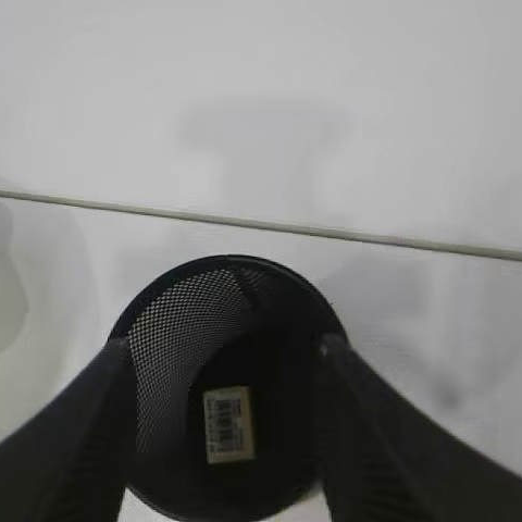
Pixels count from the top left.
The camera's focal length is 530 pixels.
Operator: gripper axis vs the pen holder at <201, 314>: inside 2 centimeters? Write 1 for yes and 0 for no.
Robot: 0
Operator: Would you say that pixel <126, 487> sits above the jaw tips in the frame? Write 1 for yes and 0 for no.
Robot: 0
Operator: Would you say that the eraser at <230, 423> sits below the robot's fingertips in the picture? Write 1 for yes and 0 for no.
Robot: 1
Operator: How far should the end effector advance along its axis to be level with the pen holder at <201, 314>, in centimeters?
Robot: 8.9 centimeters
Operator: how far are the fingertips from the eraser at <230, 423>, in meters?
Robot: 0.141 meters
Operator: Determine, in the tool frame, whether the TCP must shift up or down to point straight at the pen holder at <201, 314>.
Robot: down
